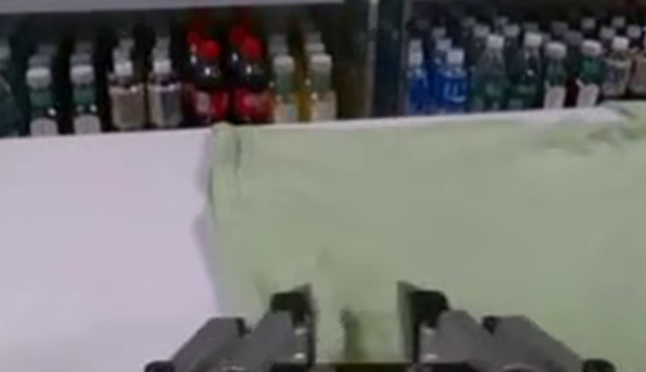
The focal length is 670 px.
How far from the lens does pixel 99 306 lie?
1.056 ft

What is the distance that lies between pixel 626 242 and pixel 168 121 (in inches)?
37.26

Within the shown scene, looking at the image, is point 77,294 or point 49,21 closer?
point 77,294

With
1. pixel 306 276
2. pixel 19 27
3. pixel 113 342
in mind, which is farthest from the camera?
pixel 19 27

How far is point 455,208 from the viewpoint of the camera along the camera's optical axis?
0.407 metres

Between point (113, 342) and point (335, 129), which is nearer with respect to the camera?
point (113, 342)

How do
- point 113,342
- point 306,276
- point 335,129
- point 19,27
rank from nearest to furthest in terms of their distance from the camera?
1. point 113,342
2. point 306,276
3. point 335,129
4. point 19,27

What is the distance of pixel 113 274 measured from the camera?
34.2 cm

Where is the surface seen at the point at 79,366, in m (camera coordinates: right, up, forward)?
(-0.105, -0.078, 0.290)

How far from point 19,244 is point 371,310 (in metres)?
0.193

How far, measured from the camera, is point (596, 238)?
1.272 feet

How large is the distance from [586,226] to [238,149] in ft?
0.746

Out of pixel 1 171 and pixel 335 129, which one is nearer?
pixel 1 171

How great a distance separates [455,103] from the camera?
1304 mm

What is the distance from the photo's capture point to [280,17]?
53.49 inches

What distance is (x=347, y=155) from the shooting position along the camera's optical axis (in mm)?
454

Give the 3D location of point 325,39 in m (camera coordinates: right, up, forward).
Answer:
(0.004, 0.297, 1.327)

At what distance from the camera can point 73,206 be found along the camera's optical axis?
394 mm

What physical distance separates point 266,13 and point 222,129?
36.68 inches

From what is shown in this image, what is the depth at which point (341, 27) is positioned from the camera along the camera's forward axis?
1232mm

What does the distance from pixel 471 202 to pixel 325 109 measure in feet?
2.855

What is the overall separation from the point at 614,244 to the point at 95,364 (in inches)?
11.18

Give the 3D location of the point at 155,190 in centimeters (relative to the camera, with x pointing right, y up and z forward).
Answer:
(-10.4, -0.2, 41.3)
